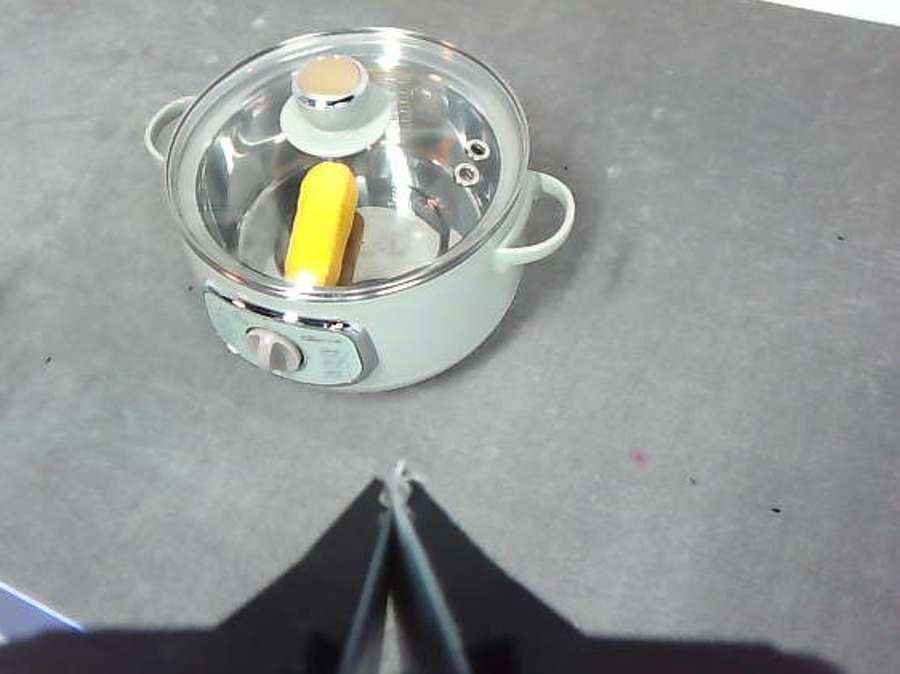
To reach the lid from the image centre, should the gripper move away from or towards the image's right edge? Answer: away from
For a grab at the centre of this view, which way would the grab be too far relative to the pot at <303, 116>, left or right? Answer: right
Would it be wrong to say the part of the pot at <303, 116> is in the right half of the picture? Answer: yes
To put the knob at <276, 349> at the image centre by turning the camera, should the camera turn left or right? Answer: left
